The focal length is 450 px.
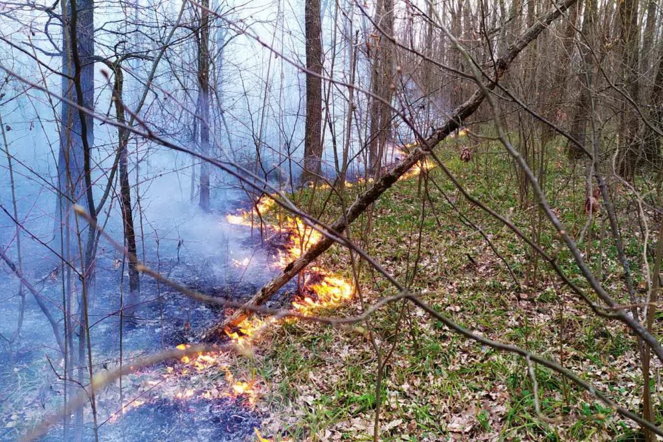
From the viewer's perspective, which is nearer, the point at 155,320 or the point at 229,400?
the point at 229,400

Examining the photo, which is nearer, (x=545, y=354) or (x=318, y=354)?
(x=545, y=354)

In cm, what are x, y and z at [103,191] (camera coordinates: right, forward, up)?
(-209, 412, 27)

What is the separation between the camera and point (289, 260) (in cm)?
645

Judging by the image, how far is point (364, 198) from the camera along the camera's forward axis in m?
4.38

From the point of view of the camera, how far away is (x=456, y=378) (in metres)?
3.94

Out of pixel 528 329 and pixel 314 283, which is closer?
pixel 528 329

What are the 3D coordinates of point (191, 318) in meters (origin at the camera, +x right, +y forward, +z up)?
(-1.64, 5.29, -1.14)

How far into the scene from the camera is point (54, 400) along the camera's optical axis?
3.88 m

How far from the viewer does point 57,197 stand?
13.8ft

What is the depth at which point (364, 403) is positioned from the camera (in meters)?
3.87

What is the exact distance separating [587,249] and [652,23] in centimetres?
302

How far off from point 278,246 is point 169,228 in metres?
1.60

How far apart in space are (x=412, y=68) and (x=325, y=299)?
11.0 ft

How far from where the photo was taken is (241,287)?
5.91 meters

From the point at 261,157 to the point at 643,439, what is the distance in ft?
17.2

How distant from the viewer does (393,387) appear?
3.96m

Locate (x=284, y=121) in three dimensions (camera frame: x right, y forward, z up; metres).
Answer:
(-0.69, 6.62, 1.46)

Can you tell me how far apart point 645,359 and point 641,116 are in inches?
50.4

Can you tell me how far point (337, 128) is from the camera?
627cm

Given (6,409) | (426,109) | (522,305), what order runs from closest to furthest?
(6,409), (522,305), (426,109)

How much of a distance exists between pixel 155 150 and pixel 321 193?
359 cm

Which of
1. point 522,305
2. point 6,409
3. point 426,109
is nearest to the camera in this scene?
point 6,409
